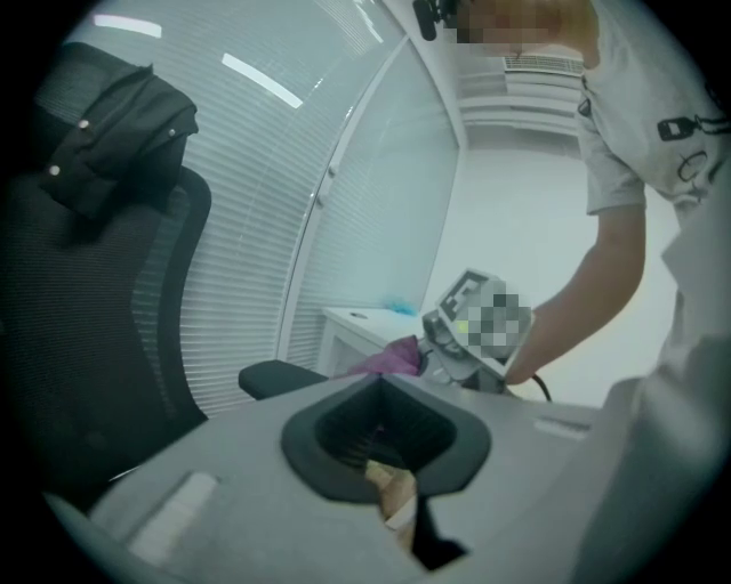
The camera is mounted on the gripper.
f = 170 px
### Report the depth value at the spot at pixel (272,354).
510 mm

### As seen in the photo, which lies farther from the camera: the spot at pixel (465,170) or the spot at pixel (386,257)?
the spot at pixel (465,170)

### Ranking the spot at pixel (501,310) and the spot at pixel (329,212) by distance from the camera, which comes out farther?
the spot at pixel (329,212)

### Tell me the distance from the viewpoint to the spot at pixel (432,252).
1279 mm

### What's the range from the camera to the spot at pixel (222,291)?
361 mm

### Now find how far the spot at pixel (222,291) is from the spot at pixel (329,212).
401 mm

